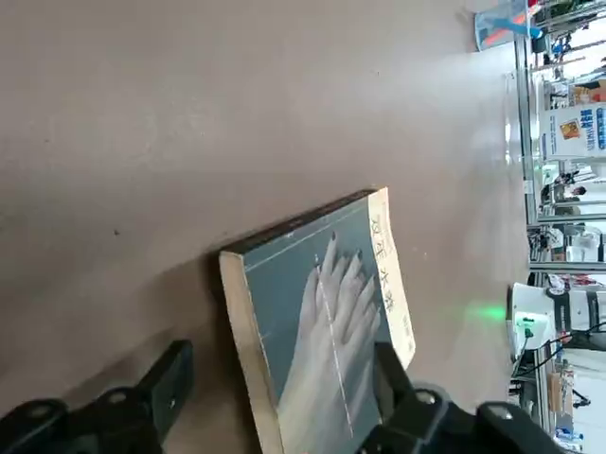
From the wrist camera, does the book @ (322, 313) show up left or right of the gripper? right
